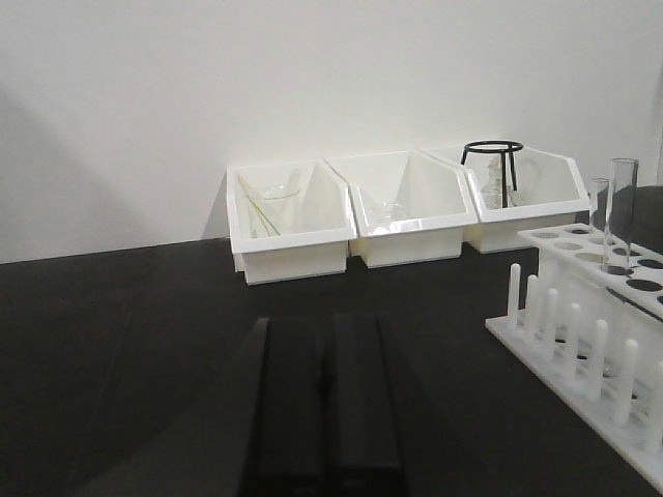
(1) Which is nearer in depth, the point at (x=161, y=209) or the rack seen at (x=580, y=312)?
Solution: The rack seen at (x=580, y=312).
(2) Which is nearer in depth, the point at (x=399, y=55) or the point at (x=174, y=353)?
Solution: The point at (x=174, y=353).
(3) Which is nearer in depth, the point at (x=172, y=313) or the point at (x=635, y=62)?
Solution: The point at (x=172, y=313).
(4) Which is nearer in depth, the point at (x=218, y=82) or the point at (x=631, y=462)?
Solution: The point at (x=631, y=462).
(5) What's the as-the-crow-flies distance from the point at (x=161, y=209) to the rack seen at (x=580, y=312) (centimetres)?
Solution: 61.5 centimetres.
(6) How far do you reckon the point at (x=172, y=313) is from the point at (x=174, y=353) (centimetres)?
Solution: 9.1 centimetres.
